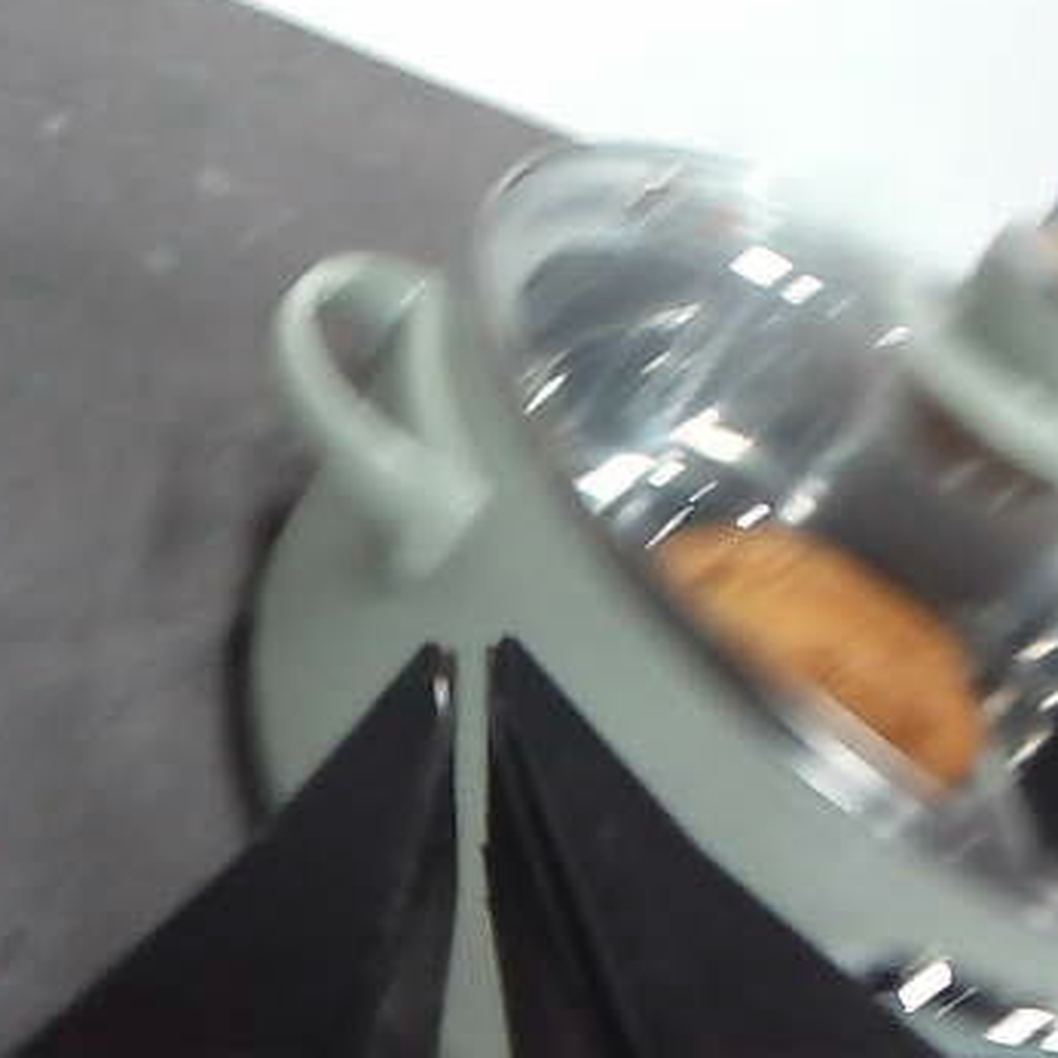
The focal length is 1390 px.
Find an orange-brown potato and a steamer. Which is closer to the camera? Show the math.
Orange-brown potato: pixel (830, 640), depth: about 32.4 cm
Steamer: pixel (386, 536), depth: about 28.1 cm
Compare the depths: 28.1 < 32.4
Closer: steamer
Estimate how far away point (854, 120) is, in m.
0.836
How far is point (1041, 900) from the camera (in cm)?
22.8
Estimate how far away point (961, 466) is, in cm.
31.0
